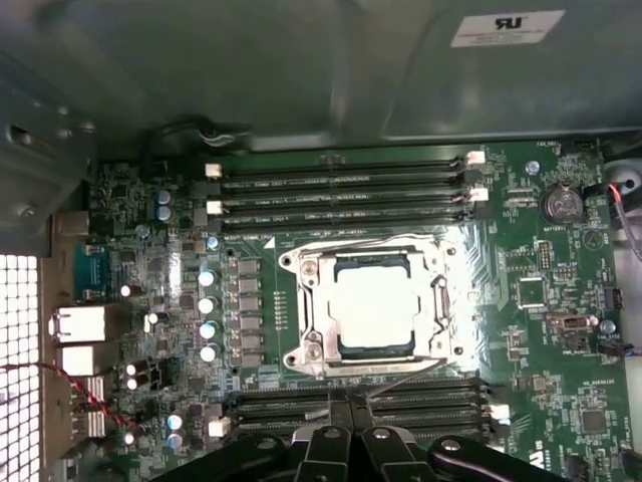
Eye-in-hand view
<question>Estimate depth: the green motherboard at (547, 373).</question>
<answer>Approximately 8.8 inches.</answer>
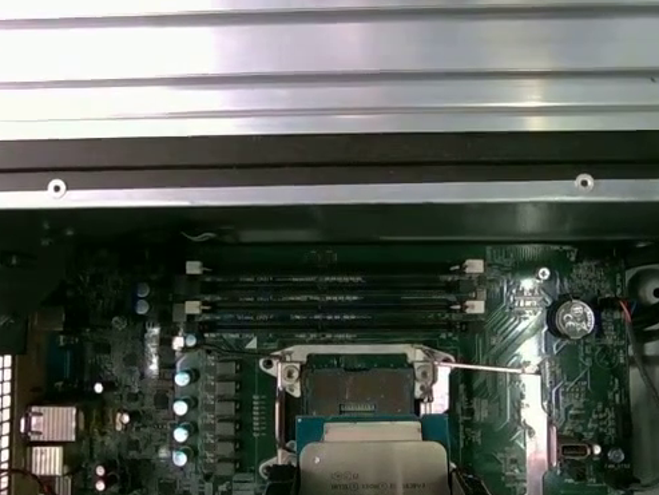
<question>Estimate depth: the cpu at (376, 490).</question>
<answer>Approximately 5.6 inches.</answer>
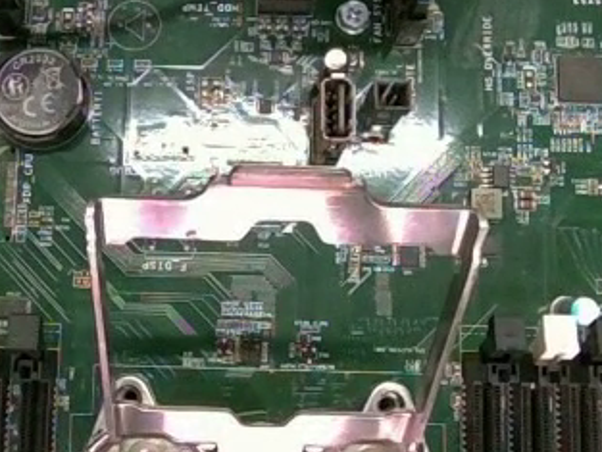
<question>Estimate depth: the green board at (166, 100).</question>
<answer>Approximately 6.8 inches.</answer>
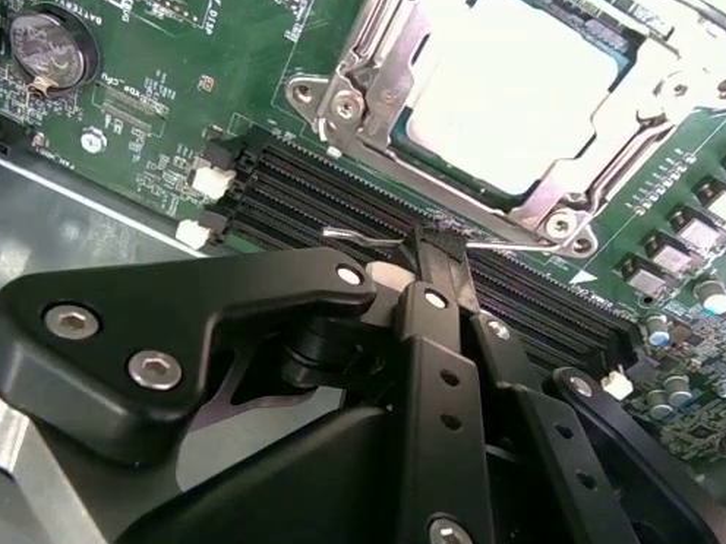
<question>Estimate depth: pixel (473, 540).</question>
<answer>Approximately 2.5 inches.</answer>
